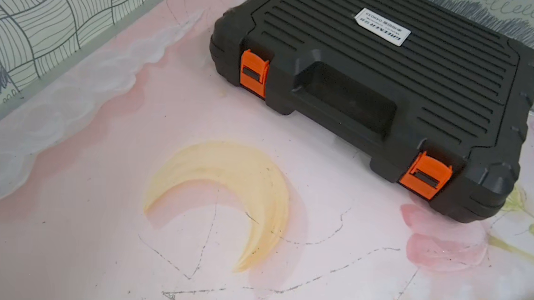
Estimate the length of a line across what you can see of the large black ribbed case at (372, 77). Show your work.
Actual span ≈ 35.7 cm
Edge pixels: (227, 10), (521, 146)
Span in pixels = √((521 - 227)² + (146 - 10)²) = 324 px
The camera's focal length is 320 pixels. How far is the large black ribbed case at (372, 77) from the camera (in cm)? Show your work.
Distance from the camera = focal length × actual span / span in pixels = 320 × 35.7 / 324 = 35.3 cm
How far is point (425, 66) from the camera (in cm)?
38.0
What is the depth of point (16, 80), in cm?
39.0
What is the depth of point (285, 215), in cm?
33.6
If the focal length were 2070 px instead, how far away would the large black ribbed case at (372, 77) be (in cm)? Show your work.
Distance from the camera = focal length × actual span / span in pixels = 2070 × 35.7 / 324 = 228.1 cm
